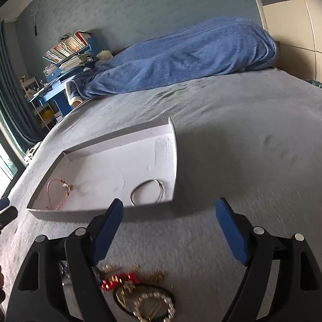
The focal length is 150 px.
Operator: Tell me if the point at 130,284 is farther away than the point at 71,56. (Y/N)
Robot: N
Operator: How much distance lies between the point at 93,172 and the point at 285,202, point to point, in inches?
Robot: 12.5
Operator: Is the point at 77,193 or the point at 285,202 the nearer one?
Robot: point at 285,202
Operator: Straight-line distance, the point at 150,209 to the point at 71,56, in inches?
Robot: 72.7
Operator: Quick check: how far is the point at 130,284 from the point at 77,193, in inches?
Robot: 7.8
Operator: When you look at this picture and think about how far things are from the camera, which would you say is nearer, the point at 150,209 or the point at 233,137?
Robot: point at 150,209
